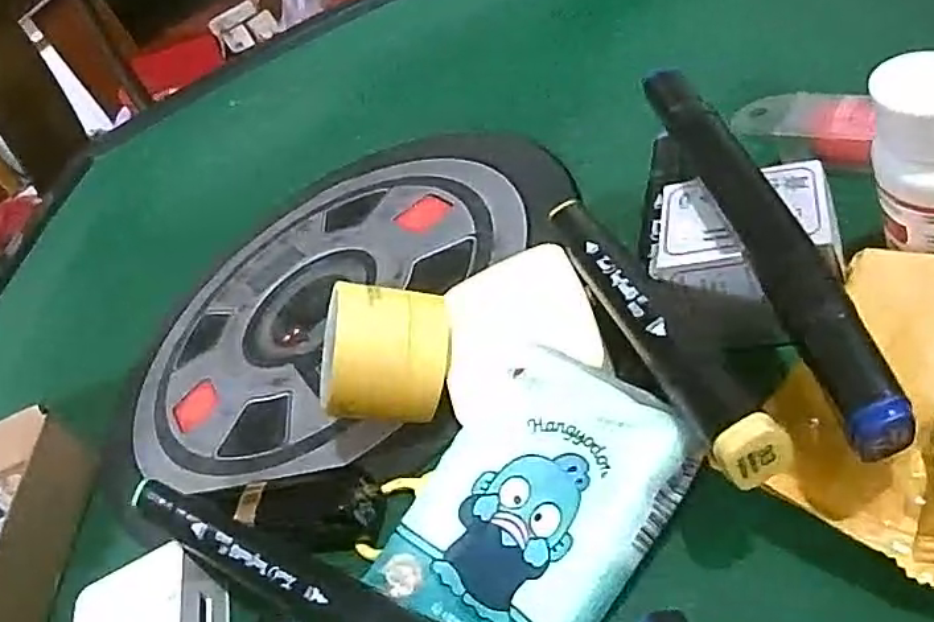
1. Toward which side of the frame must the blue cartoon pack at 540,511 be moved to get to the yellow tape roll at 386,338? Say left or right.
Left.
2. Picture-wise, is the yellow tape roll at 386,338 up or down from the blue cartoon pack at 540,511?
Up.
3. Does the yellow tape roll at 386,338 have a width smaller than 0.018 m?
No.
